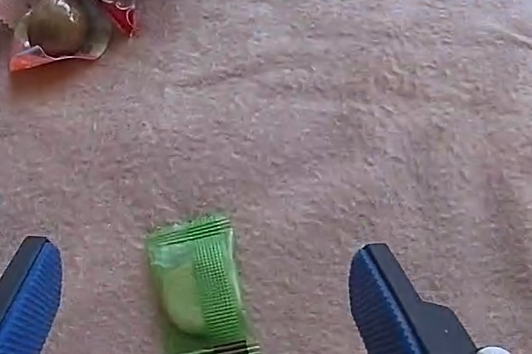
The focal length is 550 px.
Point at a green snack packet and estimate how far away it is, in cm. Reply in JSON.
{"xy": [188, 256], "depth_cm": 14.9}
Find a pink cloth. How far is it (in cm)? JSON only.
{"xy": [495, 60], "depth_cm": 18.2}
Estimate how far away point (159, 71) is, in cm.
19.8
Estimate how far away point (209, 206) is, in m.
0.16
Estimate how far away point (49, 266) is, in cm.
10.8
